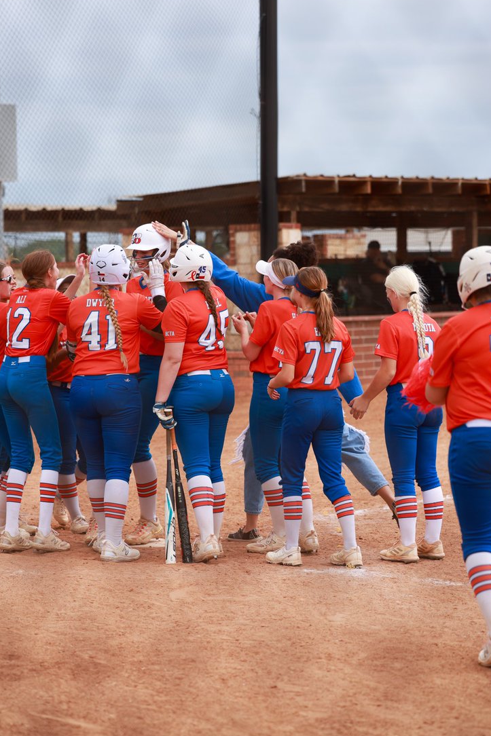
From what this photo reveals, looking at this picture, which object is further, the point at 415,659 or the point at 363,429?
the point at 363,429

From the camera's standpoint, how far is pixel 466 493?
7.54m

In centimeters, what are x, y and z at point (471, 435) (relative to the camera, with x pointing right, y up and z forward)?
(94, -28, 751)

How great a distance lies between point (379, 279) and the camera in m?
31.2

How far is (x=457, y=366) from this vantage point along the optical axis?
7703 millimetres

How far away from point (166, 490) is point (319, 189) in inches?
698

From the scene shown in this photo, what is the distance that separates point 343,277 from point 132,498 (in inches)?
614

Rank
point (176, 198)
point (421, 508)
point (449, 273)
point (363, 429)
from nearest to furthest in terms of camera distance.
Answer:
point (421, 508) → point (363, 429) → point (176, 198) → point (449, 273)

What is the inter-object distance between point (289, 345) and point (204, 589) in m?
1.53

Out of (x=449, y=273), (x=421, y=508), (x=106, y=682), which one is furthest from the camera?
(x=449, y=273)

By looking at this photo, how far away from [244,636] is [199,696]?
1.35 metres

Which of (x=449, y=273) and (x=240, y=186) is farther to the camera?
(x=449, y=273)

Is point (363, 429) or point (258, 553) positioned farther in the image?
point (363, 429)

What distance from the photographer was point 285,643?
8.42 metres

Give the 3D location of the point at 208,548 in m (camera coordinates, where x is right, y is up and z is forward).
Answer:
(-0.23, -1.12, 11.09)

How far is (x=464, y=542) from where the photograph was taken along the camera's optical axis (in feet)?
25.5

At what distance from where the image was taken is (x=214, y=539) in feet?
36.7

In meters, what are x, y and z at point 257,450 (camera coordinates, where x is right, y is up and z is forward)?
(0.08, -0.54, 11.78)

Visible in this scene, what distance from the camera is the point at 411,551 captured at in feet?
37.6

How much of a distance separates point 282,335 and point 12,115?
527 inches

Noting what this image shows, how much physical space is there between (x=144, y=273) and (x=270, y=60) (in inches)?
573

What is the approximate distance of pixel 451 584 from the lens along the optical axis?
10428mm

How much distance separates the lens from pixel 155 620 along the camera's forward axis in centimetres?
901
